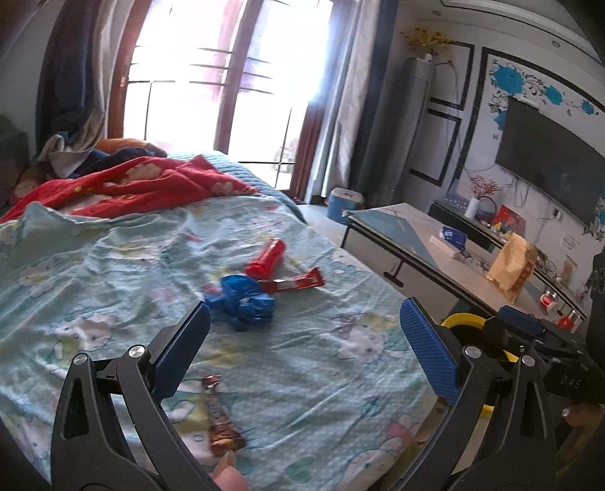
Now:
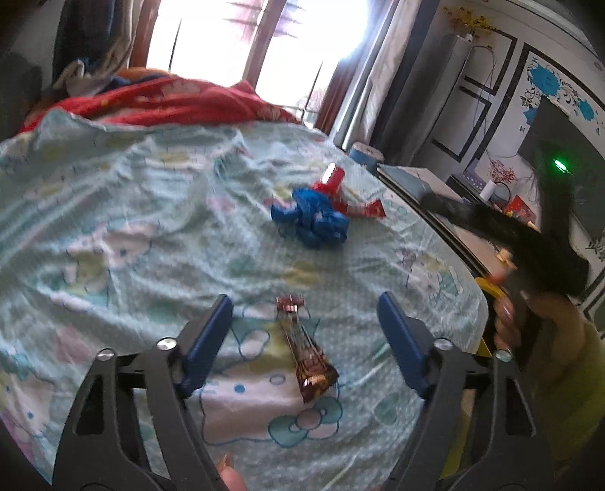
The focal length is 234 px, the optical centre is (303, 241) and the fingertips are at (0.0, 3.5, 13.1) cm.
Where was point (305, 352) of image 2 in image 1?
[216, 421]
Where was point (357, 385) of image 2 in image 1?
[267, 448]
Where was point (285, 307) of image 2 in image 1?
[205, 384]
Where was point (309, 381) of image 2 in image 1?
[217, 443]
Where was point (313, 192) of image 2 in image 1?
[242, 276]
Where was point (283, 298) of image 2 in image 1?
[205, 377]
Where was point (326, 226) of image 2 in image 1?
[247, 310]
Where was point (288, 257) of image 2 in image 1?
[216, 340]
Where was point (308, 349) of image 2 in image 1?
[218, 419]
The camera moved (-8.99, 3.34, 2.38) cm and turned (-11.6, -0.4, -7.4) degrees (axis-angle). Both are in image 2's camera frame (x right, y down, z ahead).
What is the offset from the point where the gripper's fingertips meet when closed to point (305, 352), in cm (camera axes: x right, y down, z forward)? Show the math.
Match in image 1: (216, 421)
Lens distortion: too large to triangulate
Depth by eye ~ 14.6 cm
Right of the camera ~ 0.2 cm
Down from the camera ~ 7.6 cm
From the fingertips = (right, down, depth) - fingertips = (0.2, 7.6, 14.6) - (0.0, 3.5, 13.1) = (0.2, 4.1, 1.5) cm
Between the fingers? no
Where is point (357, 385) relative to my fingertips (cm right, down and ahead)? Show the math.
Match in image 1: (267, 448)
Lens distortion: too large to triangulate
Depth by eye ~ 14.6 cm
Right of the camera ~ 4.0 cm
Down from the camera ~ 10.7 cm
From the fingertips = (right, down, depth) - fingertips = (4.0, 10.7, 14.6) - (0.0, 3.5, 13.1) = (4.0, 7.2, 1.5) cm
Between the fingers? no
